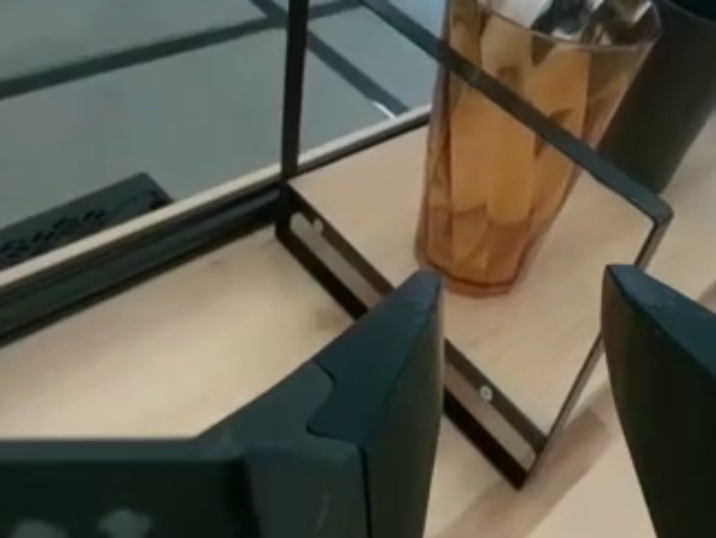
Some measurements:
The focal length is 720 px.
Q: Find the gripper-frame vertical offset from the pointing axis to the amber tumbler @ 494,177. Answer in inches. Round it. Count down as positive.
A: +2
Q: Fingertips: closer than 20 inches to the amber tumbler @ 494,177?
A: yes
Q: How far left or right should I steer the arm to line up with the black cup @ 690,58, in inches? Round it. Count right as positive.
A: +5
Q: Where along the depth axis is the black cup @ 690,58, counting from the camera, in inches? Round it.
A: 16
